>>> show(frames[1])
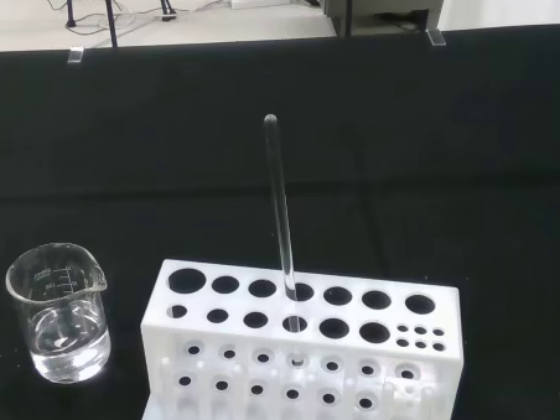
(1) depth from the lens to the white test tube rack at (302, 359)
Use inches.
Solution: 21.3 inches.
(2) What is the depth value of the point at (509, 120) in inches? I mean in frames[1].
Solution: 35.6 inches.
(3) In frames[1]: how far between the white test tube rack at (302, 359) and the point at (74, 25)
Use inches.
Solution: 95.9 inches.
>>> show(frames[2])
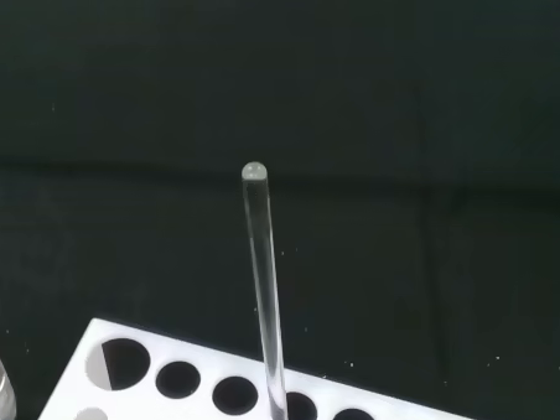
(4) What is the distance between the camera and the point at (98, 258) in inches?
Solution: 20.2 inches.
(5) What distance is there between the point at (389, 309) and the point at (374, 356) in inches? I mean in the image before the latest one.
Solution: 1.6 inches.
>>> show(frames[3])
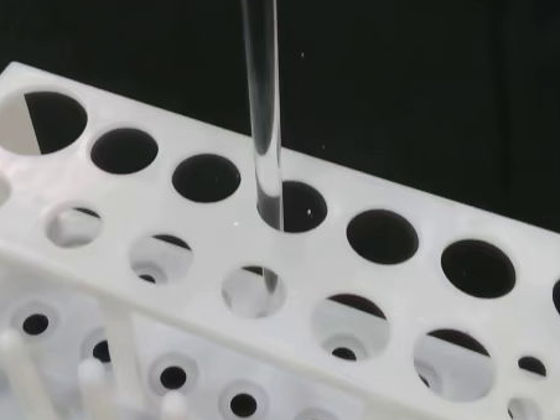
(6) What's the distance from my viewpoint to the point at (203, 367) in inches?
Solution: 11.2 inches.
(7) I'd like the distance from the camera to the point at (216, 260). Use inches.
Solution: 8.5 inches.
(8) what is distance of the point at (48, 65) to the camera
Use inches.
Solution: 15.0 inches.
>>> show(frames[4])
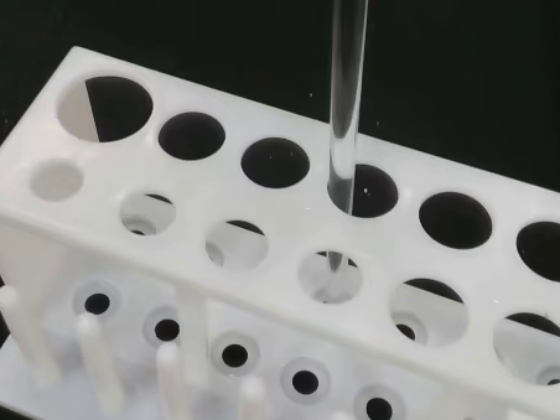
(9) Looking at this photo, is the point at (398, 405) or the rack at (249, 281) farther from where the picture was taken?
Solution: The point at (398, 405).
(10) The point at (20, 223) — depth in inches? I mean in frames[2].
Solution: 20.9 inches.
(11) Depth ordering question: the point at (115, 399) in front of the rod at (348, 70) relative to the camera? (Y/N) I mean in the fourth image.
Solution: N.
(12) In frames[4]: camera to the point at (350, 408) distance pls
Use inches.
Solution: 10.9 inches.
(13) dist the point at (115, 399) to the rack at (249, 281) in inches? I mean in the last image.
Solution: 3.4 inches.
